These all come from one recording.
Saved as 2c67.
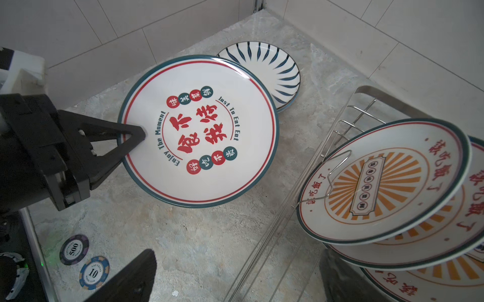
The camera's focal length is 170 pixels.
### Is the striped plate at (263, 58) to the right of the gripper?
Yes

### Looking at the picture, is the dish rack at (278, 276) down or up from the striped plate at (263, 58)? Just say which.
Down

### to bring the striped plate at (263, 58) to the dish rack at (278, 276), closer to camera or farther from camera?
Closer

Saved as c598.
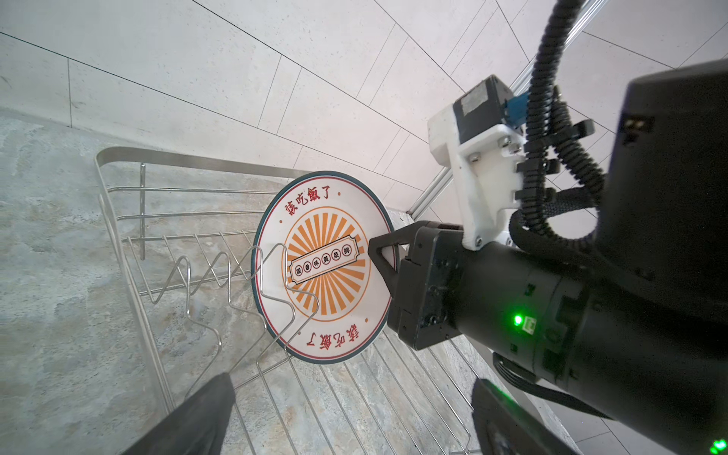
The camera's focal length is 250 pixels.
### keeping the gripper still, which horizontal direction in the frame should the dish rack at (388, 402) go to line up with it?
Left

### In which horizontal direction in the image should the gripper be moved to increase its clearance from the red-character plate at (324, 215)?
Right

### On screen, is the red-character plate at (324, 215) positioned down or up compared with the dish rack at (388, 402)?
Up

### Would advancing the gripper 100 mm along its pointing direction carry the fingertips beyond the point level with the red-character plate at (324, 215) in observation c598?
No

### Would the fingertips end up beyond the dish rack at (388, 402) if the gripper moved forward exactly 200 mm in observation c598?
Yes

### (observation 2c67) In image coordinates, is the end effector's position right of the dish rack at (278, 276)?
No

